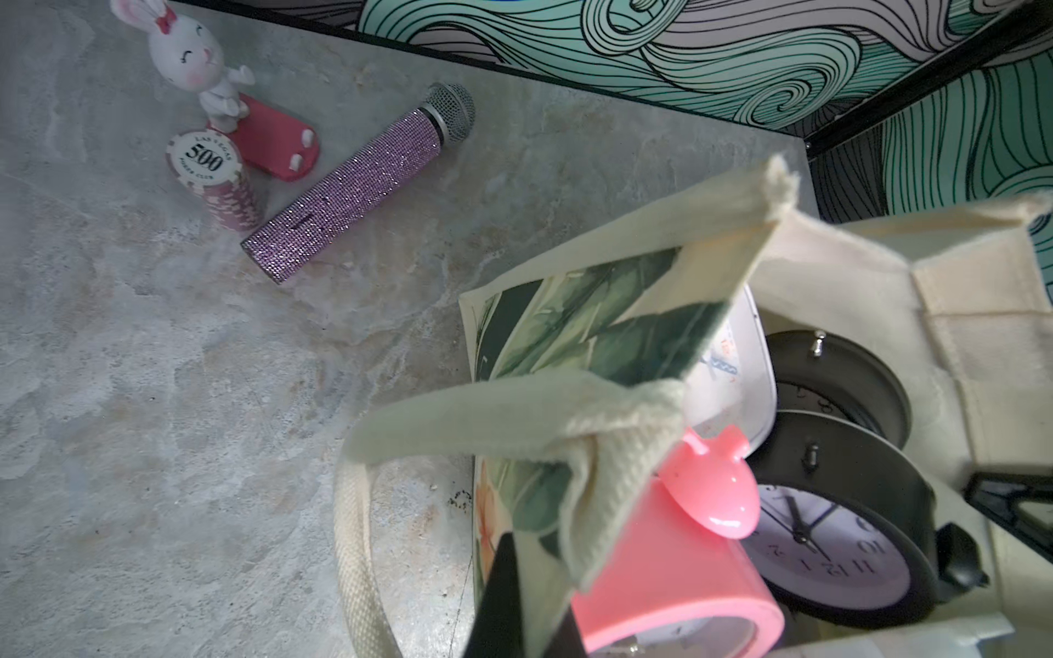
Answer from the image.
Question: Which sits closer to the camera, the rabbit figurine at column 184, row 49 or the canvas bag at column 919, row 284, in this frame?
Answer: canvas bag

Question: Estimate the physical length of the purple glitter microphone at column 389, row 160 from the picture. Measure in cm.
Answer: 23.1

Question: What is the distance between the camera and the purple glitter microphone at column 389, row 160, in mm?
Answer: 321

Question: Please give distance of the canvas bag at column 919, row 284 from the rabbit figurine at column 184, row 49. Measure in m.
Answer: 0.412

